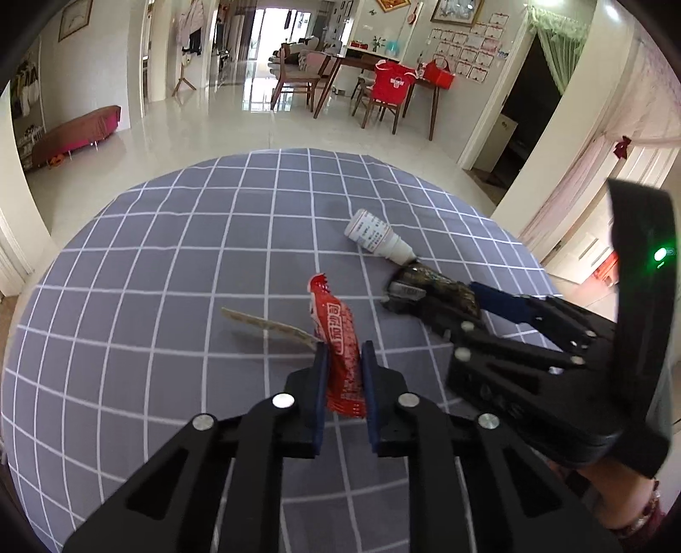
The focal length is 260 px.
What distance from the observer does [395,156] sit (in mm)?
2046

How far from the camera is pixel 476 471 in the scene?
53mm

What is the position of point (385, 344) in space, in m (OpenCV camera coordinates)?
(0.025, 0.035, 0.148)

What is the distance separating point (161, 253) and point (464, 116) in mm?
2936

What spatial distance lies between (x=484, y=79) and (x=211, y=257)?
2.91 metres

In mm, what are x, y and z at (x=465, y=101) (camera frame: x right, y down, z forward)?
(1274, -1905, 2013)

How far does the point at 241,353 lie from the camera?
124mm

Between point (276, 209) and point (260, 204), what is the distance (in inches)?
0.54

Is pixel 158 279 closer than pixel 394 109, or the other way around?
pixel 158 279

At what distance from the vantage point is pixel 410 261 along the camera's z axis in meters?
0.18

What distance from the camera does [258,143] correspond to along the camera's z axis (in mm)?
1687

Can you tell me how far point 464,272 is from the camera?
204 millimetres

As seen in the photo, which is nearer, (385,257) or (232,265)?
(232,265)

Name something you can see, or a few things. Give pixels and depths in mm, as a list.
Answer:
- round table (170, 264): 145 mm
- tan strip (273, 328): 134 mm
- white bottle (375, 236): 176 mm
- red sachet (341, 340): 113 mm

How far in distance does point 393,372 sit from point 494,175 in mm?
3242

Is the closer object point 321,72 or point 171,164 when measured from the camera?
point 171,164

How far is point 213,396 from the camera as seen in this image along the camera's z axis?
0.351 ft

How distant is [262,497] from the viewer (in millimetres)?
41
